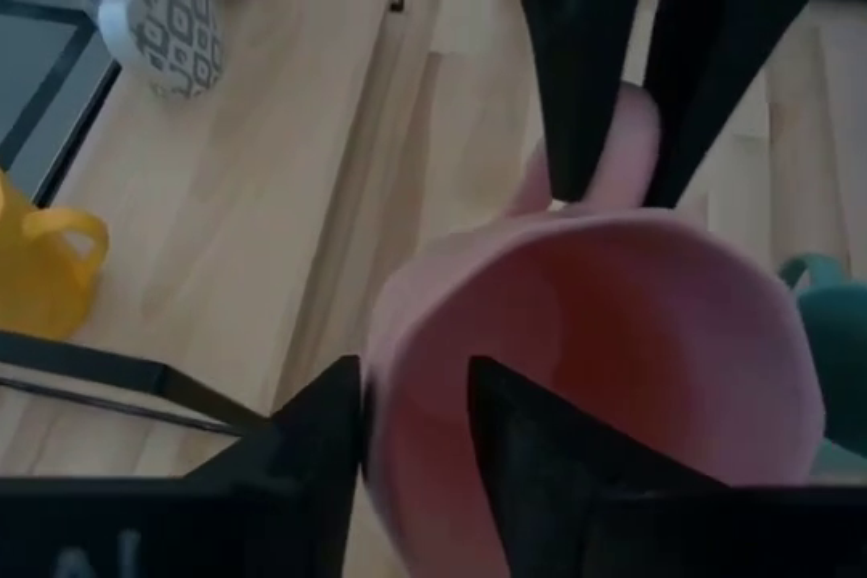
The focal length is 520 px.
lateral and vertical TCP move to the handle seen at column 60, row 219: left by 0.17 m; up by 0.00 m
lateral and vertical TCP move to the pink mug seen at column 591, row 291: right by 0.05 m; up by 0.01 m
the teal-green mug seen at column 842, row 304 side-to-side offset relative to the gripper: right by 0.22 m
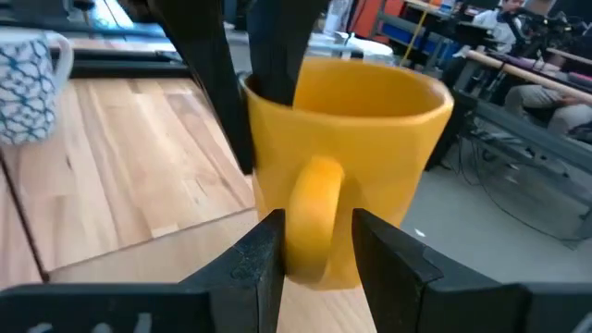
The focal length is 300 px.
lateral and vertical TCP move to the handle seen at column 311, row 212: left by 0.01 m; up by 0.01 m
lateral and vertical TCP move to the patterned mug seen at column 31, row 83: left by 0.26 m; up by 0.03 m
